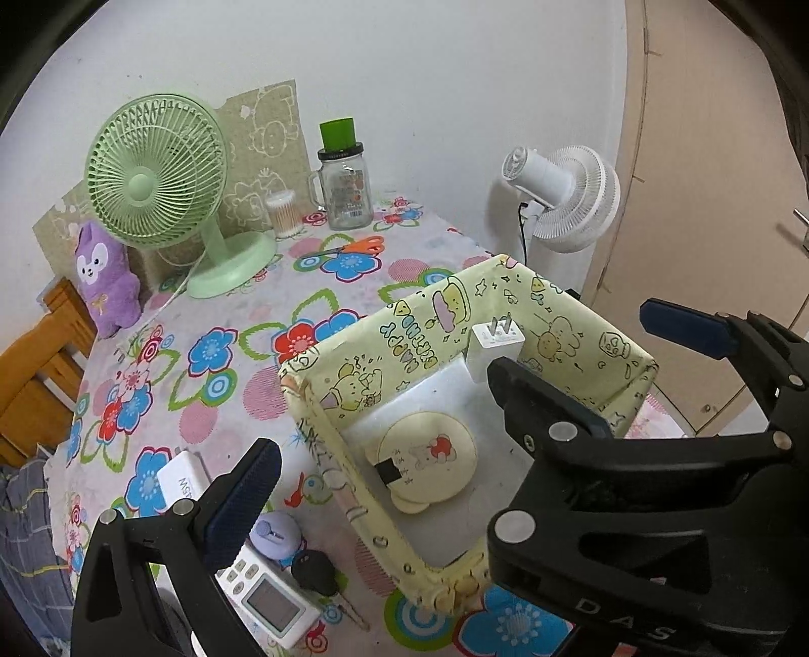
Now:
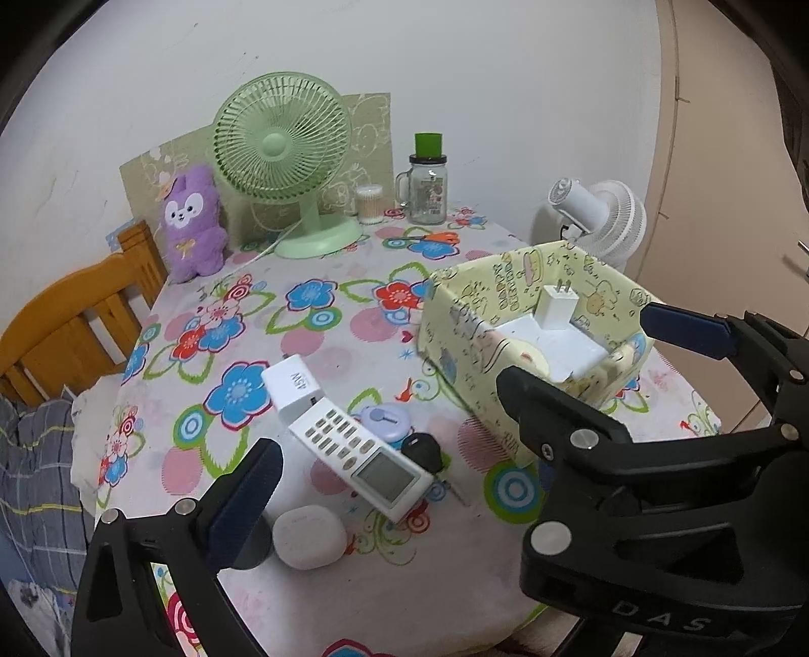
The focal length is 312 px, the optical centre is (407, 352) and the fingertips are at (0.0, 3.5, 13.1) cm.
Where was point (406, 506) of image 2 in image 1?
[299, 632]
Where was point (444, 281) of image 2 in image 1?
[300, 373]
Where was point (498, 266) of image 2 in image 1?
[389, 325]
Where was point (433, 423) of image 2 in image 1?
[327, 534]
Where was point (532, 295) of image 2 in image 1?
[457, 340]
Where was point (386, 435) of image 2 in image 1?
[274, 553]
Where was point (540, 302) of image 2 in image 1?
[471, 345]
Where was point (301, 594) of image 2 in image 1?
out of view
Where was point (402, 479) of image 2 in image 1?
[289, 610]
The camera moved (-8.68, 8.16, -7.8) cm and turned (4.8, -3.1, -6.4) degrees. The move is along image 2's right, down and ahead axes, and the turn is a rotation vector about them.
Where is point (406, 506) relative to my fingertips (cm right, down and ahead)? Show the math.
In image 1: (299, 632)
Lens distortion: too large to triangulate
Depth: about 19.6 cm
Right of the camera: about -0.1 cm
Down from the camera: about 10.6 cm
Offset = (right, down, depth) - fingertips = (-0.1, 10.6, 19.6) - (0.0, 3.5, 13.1) = (-0.1, 7.1, 6.5) cm
Is that point where the fingertips would close? no
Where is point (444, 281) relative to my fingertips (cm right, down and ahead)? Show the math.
In image 1: (300, 373)
Lens distortion: small
Without the rotation = (300, 373) rotated by (-4.8, 3.1, 6.4) degrees = (315, 388)
Parallax in x = 315 - 444 = -129 px
Pixels from centre = 315 - 407 = -92 px
Depth = (focal length * move right - pixels from centre * move ahead) / parallax = (312 * (-8.68) - (-92) * (-7.8)) / (-129) = (-2708.16 - 717.6) / (-129) = -3425.76 / (-129) = 26.6 cm
Right of the camera: about 3.2 cm
Down from the camera: about -6.3 cm
Offset = (right, down, depth) - fingertips = (3.2, -6.3, 26.6) - (0.0, 3.5, 13.1) = (3.2, -9.8, 13.5) cm
Is that point where the fingertips would close? no
